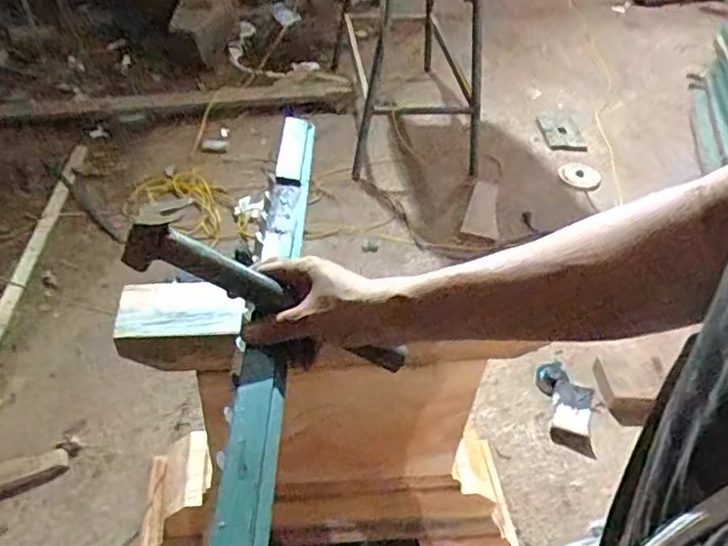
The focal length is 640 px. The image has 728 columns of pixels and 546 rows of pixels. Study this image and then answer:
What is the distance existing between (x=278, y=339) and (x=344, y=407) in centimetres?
55.1

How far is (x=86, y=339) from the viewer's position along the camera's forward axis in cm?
165.0

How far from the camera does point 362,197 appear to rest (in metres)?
2.215

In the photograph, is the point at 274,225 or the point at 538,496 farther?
the point at 538,496

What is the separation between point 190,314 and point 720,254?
68.5cm

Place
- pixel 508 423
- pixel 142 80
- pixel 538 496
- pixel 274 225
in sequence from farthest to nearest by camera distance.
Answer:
1. pixel 142 80
2. pixel 508 423
3. pixel 538 496
4. pixel 274 225

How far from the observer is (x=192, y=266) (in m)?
0.517

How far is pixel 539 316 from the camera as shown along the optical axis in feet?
1.562

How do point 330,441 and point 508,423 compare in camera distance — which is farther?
point 508,423

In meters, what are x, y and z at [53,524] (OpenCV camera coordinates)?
(-0.648, 0.523, 1.268)

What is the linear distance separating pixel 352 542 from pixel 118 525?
1.590 feet

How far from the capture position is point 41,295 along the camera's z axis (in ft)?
5.587

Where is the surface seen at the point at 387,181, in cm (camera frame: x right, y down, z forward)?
(7.5, -31.9, 227.1)

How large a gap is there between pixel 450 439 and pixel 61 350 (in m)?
1.048

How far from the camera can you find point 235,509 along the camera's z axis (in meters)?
0.420

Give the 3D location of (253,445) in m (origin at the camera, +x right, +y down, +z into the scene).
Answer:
(-0.081, 0.126, 0.458)

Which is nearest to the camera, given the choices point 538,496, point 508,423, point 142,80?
point 538,496

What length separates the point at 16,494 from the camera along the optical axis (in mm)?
1290

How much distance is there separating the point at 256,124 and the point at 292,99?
257 millimetres

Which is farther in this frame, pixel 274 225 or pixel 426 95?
pixel 426 95

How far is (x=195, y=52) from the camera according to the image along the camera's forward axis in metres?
2.747

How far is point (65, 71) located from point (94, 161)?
0.490 metres

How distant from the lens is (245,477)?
0.439 metres
